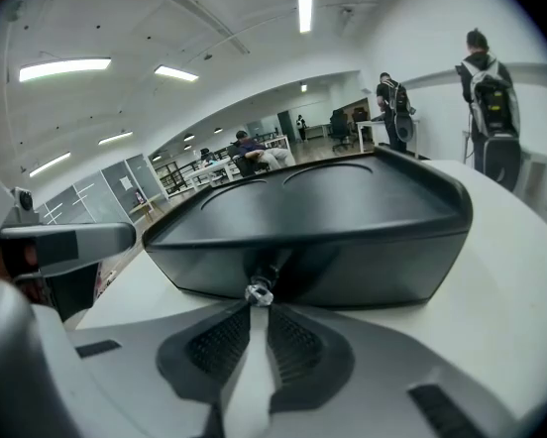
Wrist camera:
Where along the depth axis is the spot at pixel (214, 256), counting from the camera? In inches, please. Approx. 3.5 in.
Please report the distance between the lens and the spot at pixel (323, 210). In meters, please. Approx. 0.083 m.
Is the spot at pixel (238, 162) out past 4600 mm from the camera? No.
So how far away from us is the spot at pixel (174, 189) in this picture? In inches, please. Approx. 186.5 in.
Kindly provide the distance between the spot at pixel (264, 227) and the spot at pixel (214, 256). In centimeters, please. Approx. 3.8 cm.
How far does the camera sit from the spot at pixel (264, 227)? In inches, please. Approx. 3.4 in.
